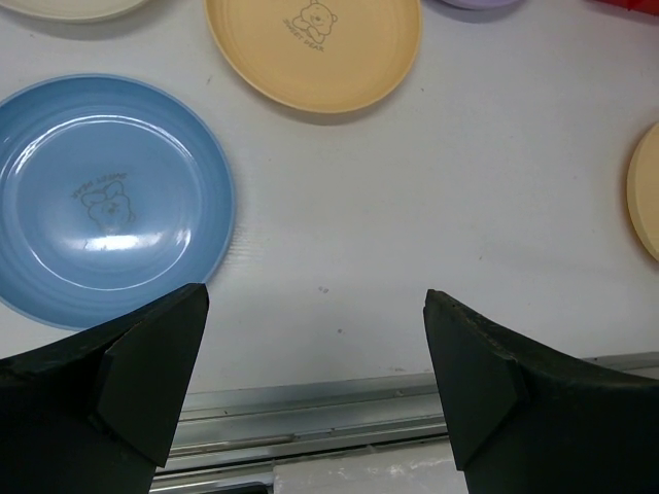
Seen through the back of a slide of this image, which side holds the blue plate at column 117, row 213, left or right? right
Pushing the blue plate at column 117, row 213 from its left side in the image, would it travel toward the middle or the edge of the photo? the middle
